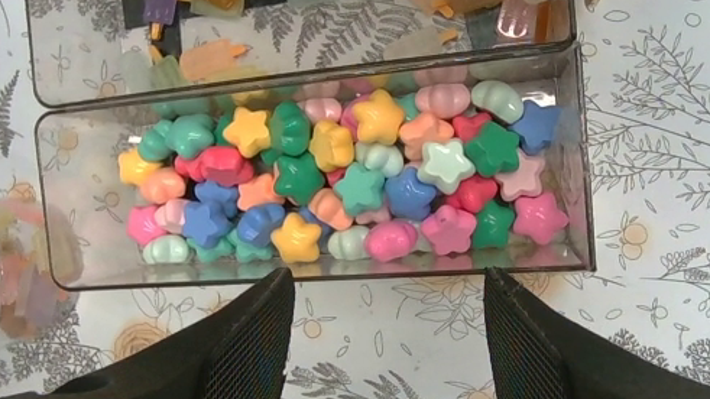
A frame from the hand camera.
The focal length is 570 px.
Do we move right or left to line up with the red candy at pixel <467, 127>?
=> Right, as far as I can tell.
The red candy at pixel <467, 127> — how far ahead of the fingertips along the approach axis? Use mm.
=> About 103 mm.
